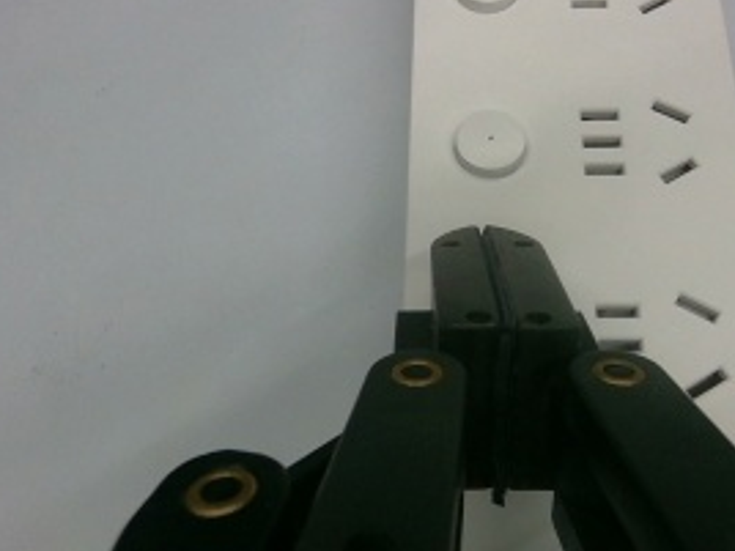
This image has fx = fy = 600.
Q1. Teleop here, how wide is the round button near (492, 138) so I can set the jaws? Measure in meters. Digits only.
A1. 0.014

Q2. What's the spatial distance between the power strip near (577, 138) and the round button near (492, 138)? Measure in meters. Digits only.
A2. 0.018

